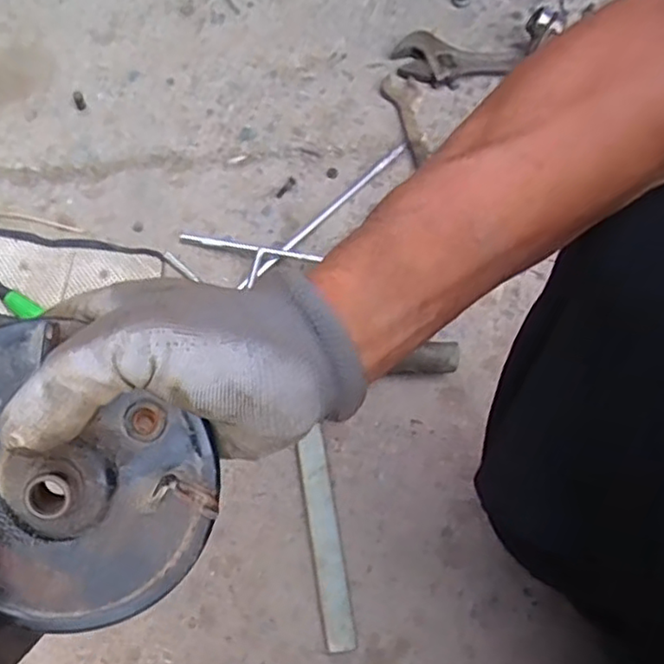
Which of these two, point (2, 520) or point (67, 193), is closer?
point (2, 520)

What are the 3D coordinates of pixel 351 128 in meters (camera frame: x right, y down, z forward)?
(0.014, -0.234, 0.840)

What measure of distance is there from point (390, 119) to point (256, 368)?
688 millimetres

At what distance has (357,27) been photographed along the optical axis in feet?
3.014

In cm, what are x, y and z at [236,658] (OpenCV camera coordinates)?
(-8.6, 29.6, 54.3)

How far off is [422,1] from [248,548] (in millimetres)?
744

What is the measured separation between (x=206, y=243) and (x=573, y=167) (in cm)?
50.1

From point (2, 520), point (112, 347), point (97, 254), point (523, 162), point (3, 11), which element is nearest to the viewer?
point (112, 347)

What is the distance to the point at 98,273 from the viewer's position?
691 mm

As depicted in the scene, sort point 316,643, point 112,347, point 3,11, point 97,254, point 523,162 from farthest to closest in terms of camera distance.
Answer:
point 3,11
point 97,254
point 316,643
point 523,162
point 112,347

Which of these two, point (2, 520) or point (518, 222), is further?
point (518, 222)

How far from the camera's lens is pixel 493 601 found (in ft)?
1.981

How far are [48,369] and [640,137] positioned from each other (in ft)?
0.786

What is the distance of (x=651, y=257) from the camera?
34.1 centimetres

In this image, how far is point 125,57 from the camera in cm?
85.3

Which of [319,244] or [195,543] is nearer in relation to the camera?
[195,543]

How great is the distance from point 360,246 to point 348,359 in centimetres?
4.4

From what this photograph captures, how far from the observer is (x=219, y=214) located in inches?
29.84

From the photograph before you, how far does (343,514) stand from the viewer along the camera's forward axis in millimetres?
632

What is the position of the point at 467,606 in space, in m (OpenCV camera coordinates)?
(0.124, 0.258, 0.598)

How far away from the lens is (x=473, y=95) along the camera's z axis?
0.879 m

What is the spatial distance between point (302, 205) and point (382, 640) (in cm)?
47.5

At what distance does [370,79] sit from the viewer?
880 mm
